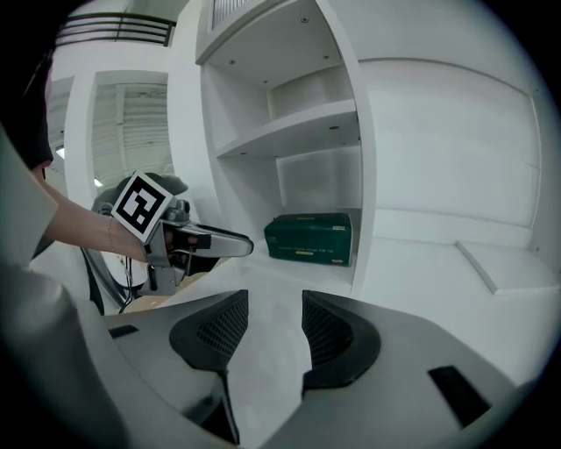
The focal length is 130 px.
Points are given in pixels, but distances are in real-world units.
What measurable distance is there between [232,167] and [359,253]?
0.30m

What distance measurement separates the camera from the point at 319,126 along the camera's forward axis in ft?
0.50

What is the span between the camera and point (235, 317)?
7.7 centimetres

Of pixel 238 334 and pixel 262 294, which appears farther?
pixel 262 294

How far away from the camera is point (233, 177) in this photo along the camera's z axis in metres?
0.29

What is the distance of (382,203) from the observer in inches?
12.35

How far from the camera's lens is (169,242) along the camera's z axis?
144 millimetres

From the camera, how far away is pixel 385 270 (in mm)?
210

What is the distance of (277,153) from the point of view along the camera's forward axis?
12.55 inches

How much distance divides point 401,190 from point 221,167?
0.45 m

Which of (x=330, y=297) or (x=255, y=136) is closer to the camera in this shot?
(x=330, y=297)

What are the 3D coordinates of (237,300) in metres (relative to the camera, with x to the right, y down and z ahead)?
(-0.030, 0.054, 0.083)

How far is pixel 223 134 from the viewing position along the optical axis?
24.8cm

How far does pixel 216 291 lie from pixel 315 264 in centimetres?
19.9

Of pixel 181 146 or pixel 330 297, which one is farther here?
pixel 181 146

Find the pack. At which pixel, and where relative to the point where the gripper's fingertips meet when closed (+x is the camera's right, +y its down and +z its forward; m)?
(308, 237), offset (0.057, -0.030, 0.120)

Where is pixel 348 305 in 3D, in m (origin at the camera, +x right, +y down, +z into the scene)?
(0.041, 0.049, 0.067)

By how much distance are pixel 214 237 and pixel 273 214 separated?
289 millimetres
